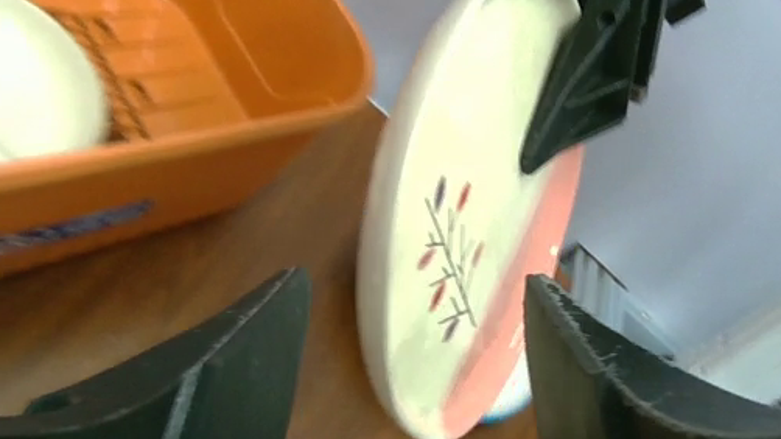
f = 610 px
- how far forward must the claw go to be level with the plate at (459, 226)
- 6.7 centimeters
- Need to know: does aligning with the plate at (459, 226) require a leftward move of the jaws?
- no
